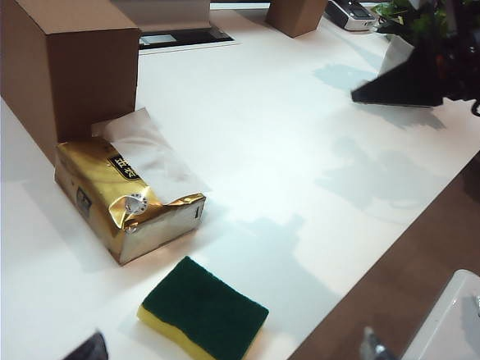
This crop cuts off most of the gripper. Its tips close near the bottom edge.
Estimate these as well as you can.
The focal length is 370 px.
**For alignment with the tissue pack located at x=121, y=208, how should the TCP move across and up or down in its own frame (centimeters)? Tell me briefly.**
Shift 13.7cm to the left and 10.4cm down.

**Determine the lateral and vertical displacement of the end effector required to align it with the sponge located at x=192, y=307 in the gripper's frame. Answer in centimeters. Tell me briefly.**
Move 6.4cm to the left and 17.6cm down.

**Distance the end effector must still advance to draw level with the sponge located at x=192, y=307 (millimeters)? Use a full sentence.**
To be level with the sponge located at x=192, y=307, the gripper must still advance 186mm.

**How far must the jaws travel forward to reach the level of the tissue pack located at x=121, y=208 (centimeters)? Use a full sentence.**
The remaining forward travel before the fingers are even with the tissue pack located at x=121, y=208 is 24.4cm.

